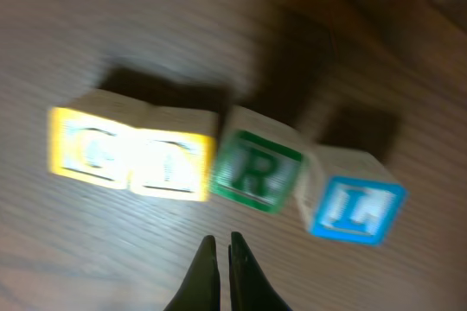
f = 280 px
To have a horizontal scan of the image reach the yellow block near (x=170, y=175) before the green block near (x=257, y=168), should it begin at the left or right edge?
Left
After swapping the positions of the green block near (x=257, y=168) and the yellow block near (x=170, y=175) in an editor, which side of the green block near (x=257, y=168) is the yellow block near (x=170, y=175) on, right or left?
Right
